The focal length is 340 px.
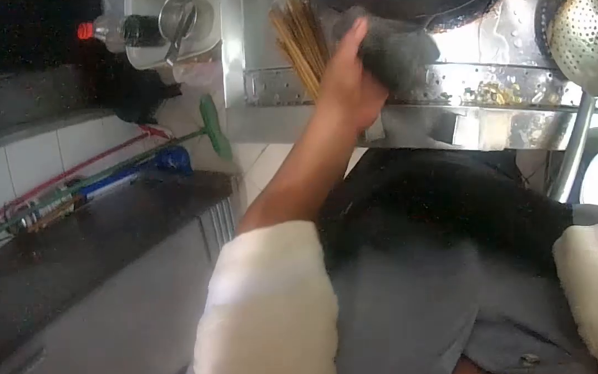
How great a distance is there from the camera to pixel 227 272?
0.214 meters

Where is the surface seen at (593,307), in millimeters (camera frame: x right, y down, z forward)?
(141, 66, 113)

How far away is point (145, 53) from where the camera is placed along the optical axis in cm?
83.6

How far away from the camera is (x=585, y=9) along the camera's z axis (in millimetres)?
378

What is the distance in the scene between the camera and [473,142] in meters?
0.541

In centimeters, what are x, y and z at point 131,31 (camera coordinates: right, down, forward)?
(-42.0, -35.6, 68.7)

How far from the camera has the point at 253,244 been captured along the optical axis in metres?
0.219

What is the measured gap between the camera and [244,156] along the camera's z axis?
5.168 ft

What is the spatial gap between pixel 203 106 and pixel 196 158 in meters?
0.265

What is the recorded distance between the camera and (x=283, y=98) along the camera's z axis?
2.283 feet

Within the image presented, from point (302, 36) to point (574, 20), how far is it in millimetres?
506

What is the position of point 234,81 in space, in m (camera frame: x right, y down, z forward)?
(-0.145, -0.224, 0.709)

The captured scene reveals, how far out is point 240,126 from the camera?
0.751 m

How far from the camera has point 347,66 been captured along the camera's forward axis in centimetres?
36.4
